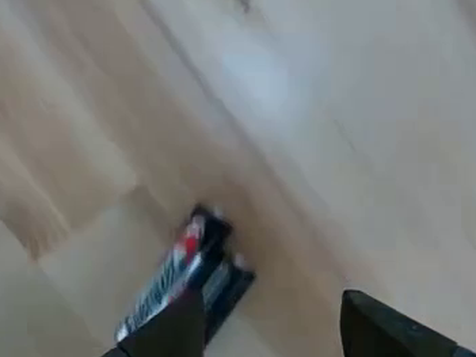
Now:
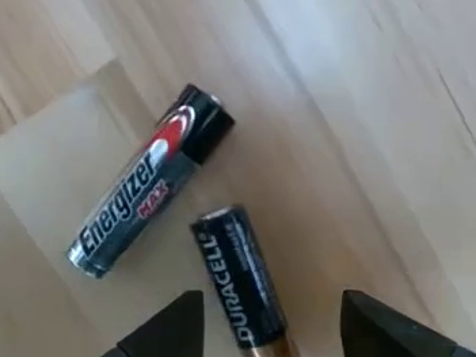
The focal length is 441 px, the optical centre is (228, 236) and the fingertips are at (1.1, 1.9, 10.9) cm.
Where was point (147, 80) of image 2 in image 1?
[167, 197]
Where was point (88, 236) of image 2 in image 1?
[131, 323]
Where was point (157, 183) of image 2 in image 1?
[180, 280]
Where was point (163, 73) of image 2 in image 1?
[179, 191]
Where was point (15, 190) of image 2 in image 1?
[70, 289]
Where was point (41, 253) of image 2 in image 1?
[92, 335]
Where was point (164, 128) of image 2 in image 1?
[183, 239]
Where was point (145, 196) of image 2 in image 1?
[171, 289]
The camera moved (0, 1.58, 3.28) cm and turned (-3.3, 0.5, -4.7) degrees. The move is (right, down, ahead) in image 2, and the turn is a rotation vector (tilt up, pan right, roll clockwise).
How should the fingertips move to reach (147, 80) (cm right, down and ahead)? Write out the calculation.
Match in image 1: (167, 197)
Lens distortion: small
With the camera's turn undone = (167, 197) rotated by (3.3, -0.5, 4.7) degrees = (167, 166)
Shift in y = 166 - 80 = 86 px
Pixels from centre = 166 - 236 = -70 px
Depth = (focal length * move down - pixels from centre * move ahead) / shift = (441 * 1.58 - (-70) * 3.28) / 86 = (696.78 - (-229.6)) / 86 = 926.38 / 86 = 10.8 cm
Right of the camera = (x - centre x) * depth / focal length = (147 - 228) * 10.8 / 441 = -2.0 cm
Down from the camera = (y - centre y) * depth / focal length = (80 - 236) * 10.8 / 441 = -3.8 cm
From the fingertips = (right, down, depth) - fingertips = (-2.0, -3.8, 10.8) - (1.1, 1.9, 10.9) = (-3.1, -5.7, -0.1) cm
Would closing now pinch that exact spot? no
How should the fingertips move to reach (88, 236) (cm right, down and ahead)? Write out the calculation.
Match in image 1: (131, 323)
Lens distortion: small
With the camera's turn undone = (131, 323) rotated by (3.3, -0.5, 4.7) degrees = (122, 289)
Shift in y = 289 - 236 = 53 px
Pixels from centre = 289 - 236 = 53 px
Depth = (focal length * move down - pixels from centre * move ahead) / shift = (441 * 1.58 - 53 * 3.28) / 53 = (696.78 - 173.84) / 53 = 522.94 / 53 = 9.9 cm
Right of the camera = (x - centre x) * depth / focal length = (88 - 228) * 9.9 / 441 = -3.1 cm
Down from the camera = (y - centre y) * depth / focal length = (236 - 236) * 9.9 / 441 = 0.0 cm
From the fingertips = (right, down, depth) - fingertips = (-3.1, 0.0, 9.9) - (1.1, 1.9, 10.9) = (-4.2, -1.9, -1.0) cm
Would closing now pinch that exact spot? no
